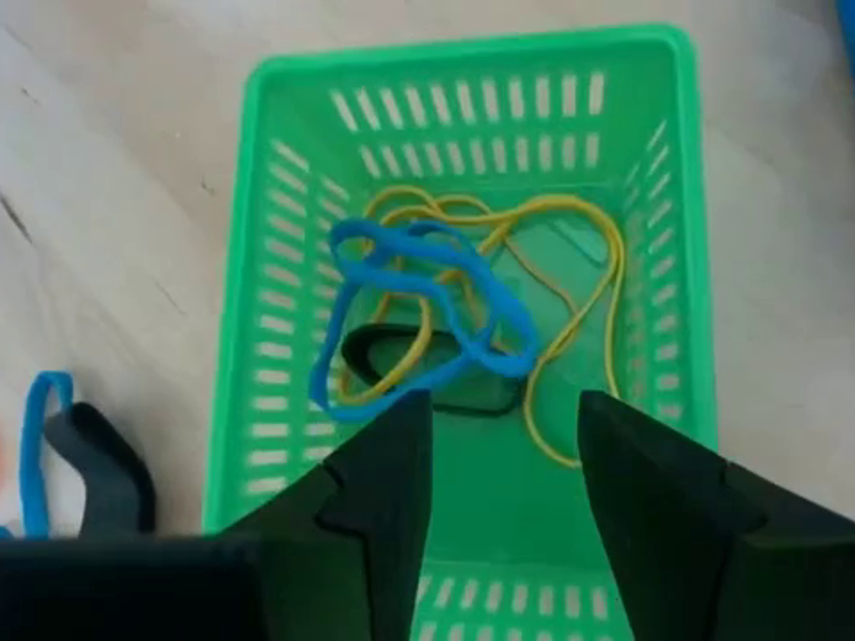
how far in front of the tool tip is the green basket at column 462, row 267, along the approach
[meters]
0.076
